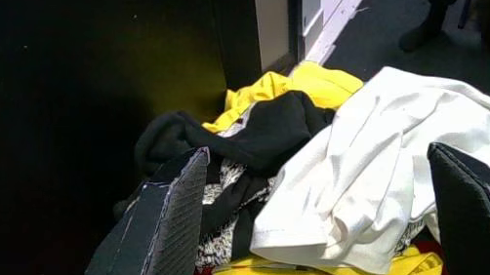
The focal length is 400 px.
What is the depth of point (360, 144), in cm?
27.5
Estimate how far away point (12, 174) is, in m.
0.259
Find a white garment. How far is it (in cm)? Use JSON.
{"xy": [352, 196], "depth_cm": 26.7}
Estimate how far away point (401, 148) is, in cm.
27.9
